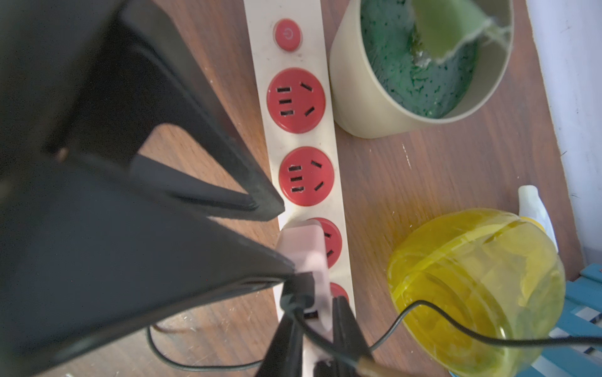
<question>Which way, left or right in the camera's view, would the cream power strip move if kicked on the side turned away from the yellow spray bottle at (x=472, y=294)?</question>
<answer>right</answer>
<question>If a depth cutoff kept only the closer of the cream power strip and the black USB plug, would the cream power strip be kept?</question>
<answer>no</answer>
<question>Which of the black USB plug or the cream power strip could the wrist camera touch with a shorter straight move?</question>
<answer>the black USB plug</answer>
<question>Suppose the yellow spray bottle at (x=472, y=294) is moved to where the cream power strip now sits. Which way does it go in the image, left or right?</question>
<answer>left</answer>
